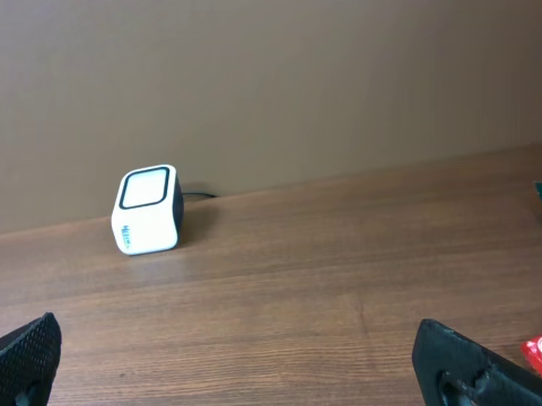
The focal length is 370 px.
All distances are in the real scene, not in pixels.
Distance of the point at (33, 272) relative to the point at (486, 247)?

59.1cm

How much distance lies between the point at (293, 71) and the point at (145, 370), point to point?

44.6cm

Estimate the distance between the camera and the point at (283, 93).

57.0cm

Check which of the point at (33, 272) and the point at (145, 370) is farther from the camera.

the point at (33, 272)

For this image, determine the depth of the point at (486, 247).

41.3cm

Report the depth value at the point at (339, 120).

59.3cm

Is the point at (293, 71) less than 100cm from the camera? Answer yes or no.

yes

